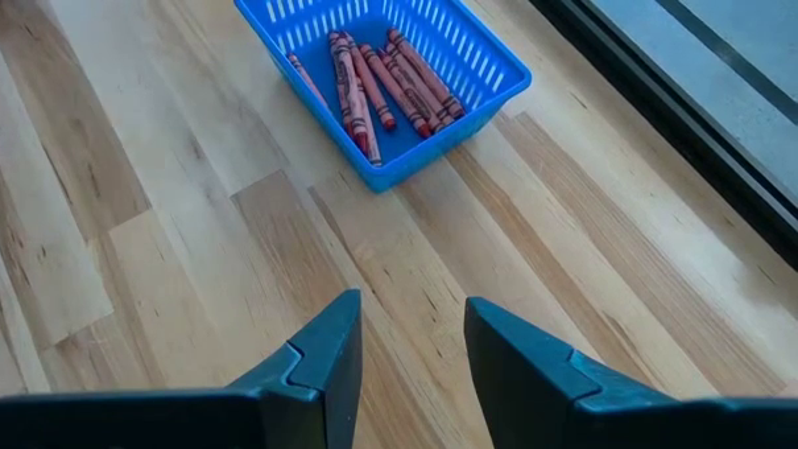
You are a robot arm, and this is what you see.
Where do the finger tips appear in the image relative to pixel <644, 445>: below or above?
above
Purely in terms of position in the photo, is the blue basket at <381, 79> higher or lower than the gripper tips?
higher
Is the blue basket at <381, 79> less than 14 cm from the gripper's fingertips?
no
